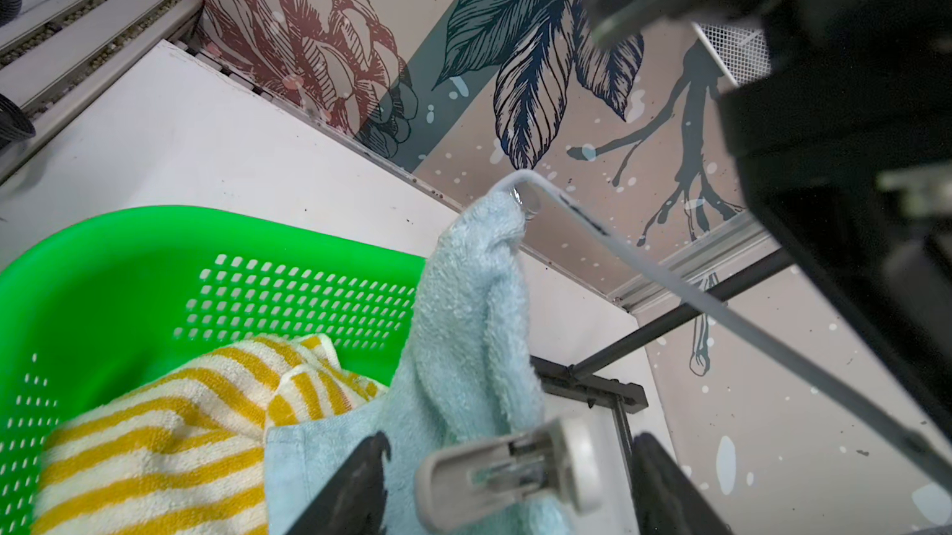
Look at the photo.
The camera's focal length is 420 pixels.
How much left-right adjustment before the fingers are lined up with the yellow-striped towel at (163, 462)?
Left 0.143 meters.
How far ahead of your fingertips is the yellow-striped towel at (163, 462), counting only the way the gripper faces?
0.047 meters.
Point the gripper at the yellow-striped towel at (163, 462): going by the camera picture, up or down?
Down.
